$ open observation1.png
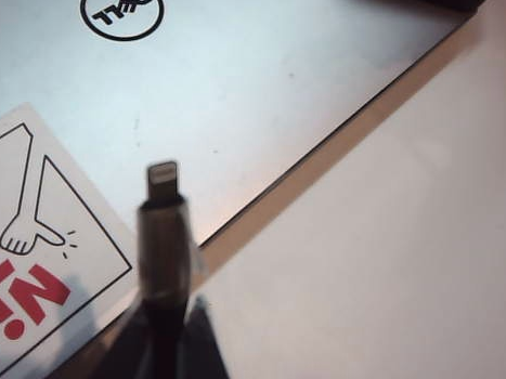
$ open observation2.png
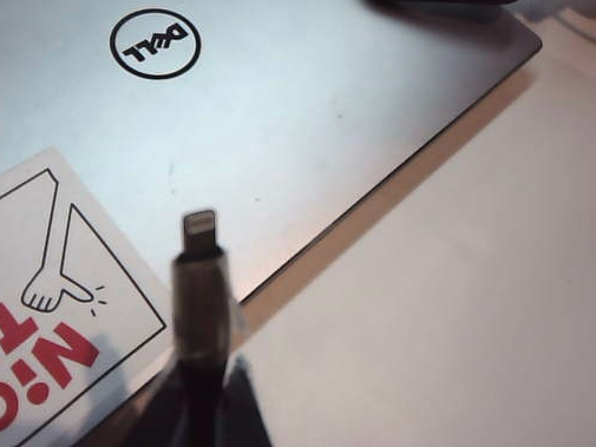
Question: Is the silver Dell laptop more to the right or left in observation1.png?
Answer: left

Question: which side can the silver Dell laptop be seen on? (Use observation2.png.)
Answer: left

